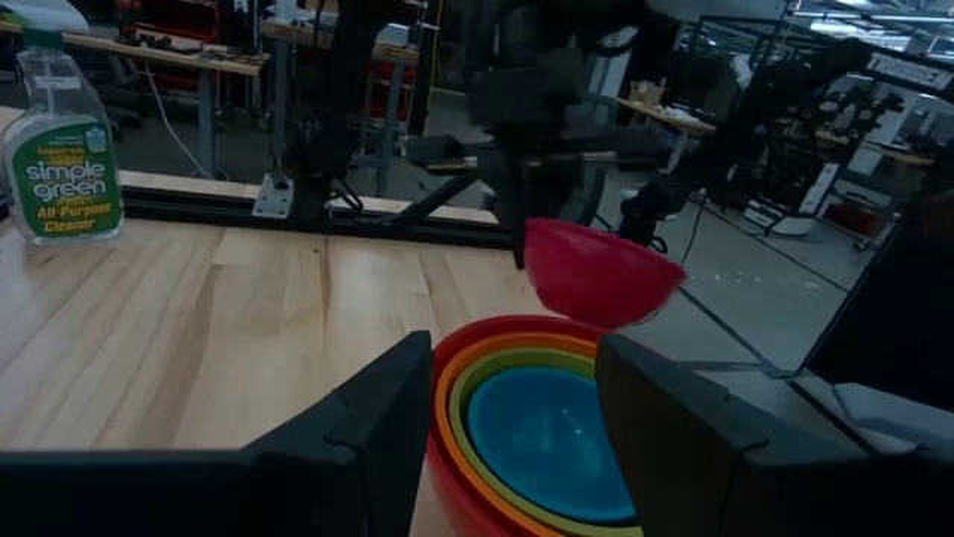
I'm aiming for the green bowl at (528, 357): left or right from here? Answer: right
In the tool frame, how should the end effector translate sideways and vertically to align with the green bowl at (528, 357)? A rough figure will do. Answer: right: 0.03 m and down: 0.16 m
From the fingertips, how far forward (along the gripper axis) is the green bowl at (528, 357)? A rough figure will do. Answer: approximately 0.28 m
